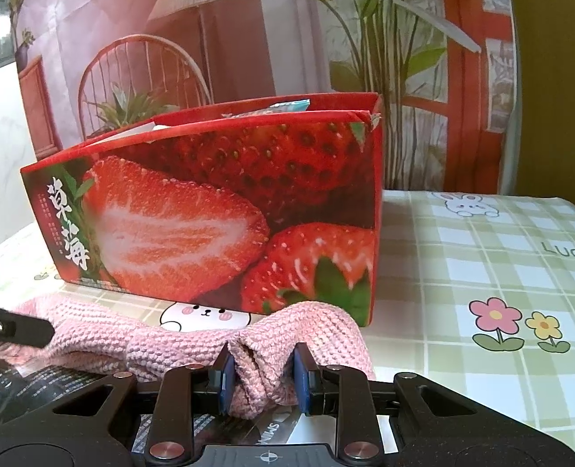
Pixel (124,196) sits 21.1 cm from the camera.
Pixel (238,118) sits 16.6 cm from the camera.
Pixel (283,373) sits 12.4 cm from the camera.
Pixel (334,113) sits 15.2 cm from the camera.
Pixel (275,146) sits 16.7 cm from the camera.
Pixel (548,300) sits 19.9 cm from the camera.
